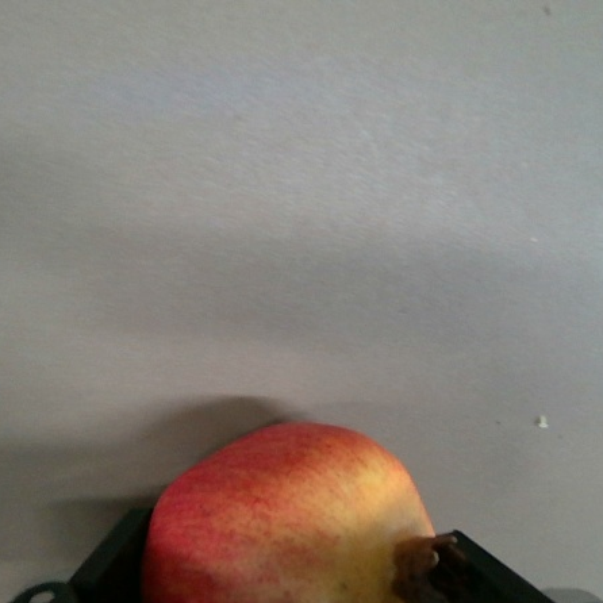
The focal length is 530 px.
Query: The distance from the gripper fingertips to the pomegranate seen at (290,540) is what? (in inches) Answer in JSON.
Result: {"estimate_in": 1.9}
